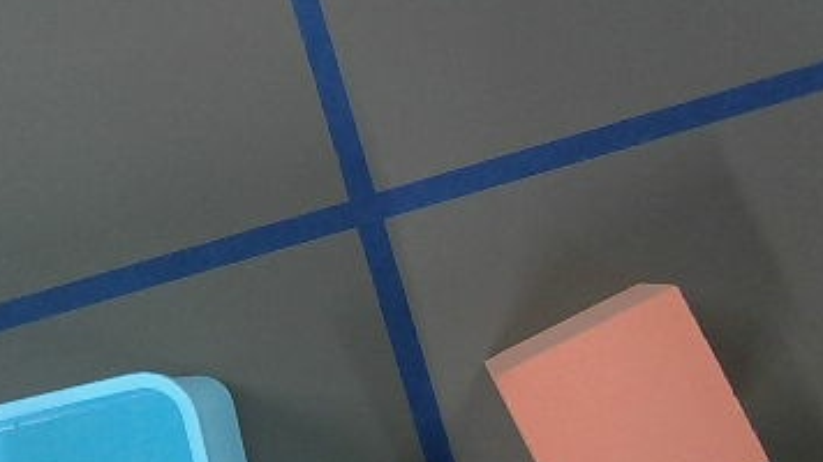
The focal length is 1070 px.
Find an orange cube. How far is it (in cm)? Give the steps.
Location: (623, 405)
Edges: (534, 461), (720, 366)
Size in the image = √((720 - 534)² + (461 - 366)²) = 209 px
Actual size ≈ 6.2 cm
Distance = focal length · actual size / size in the image = 1070 · 6.2 / 209 = 31.7 cm
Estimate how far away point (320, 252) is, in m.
0.388
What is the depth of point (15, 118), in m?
0.397
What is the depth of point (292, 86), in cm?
39.2
